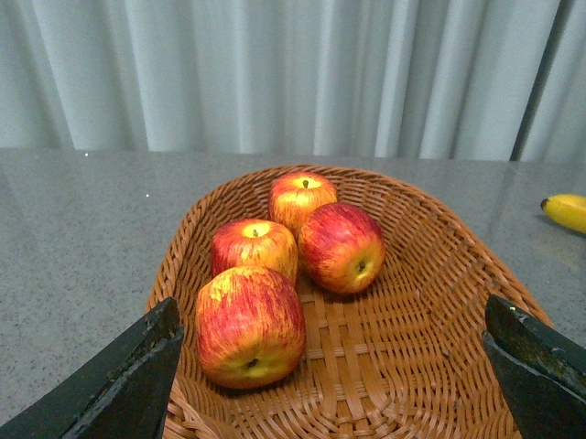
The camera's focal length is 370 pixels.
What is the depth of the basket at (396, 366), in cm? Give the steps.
Real span ≈ 23.9 cm
Edges: (147, 301), (535, 301)
Span in pixels = 535 - 147 = 388 px
Distance from the camera = focal length * real span / span in pixels = 370 * 23.9 / 388 = 22.8 cm
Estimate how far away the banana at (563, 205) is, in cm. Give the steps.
Real span ≈ 3.8 cm
Edges: (563, 194), (563, 225)
Span in pixels = 225 - 194 = 31 px
Distance from the camera = focal length * real span / span in pixels = 370 * 3.8 / 31 = 45.4 cm
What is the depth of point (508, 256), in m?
0.386
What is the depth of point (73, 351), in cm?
27.0
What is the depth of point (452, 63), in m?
0.576
